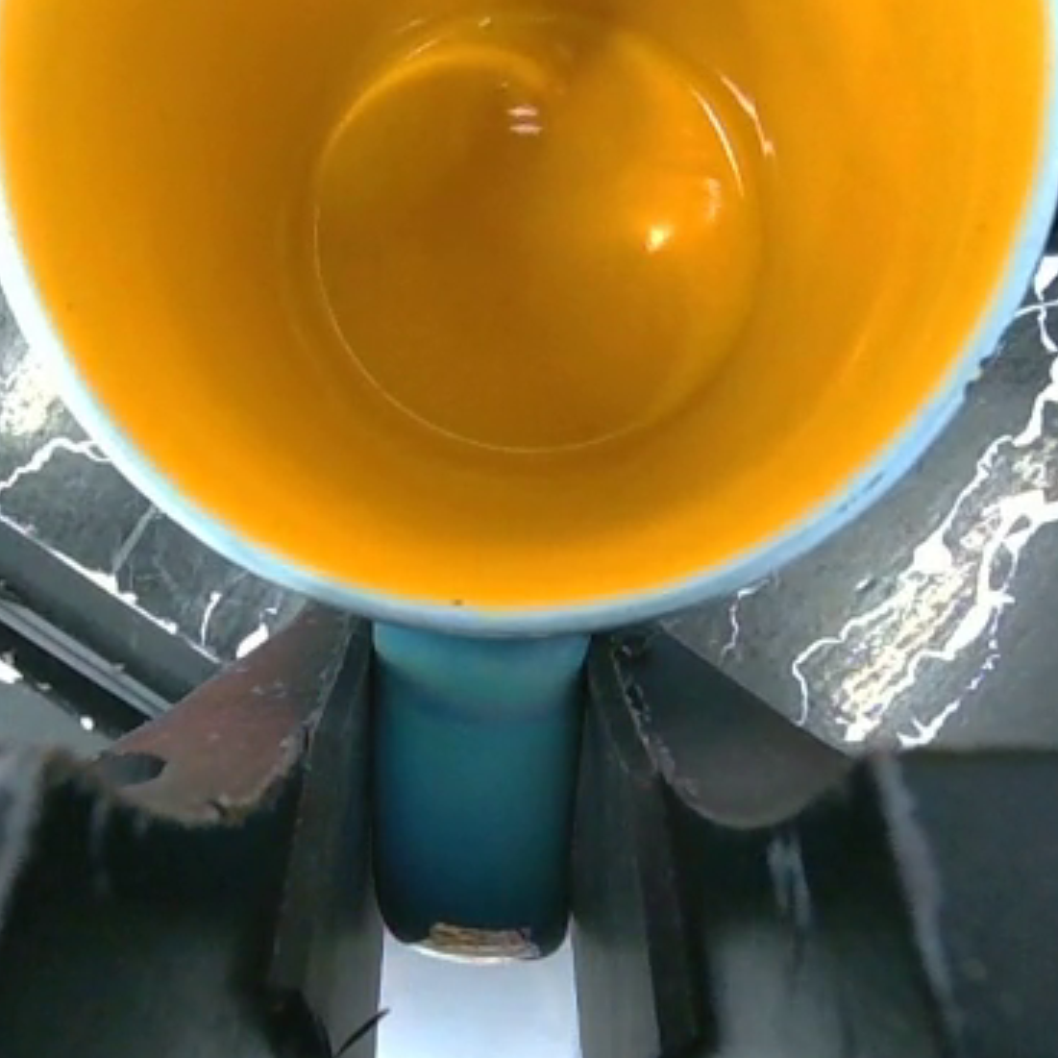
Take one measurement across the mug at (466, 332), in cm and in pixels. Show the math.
True size ≈ 7.2 cm
Endpoints: (27, 332), (998, 332)
Size in pixels = 998 - 27 = 971 px
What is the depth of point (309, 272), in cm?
14.7
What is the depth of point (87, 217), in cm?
9.5
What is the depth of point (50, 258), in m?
0.089
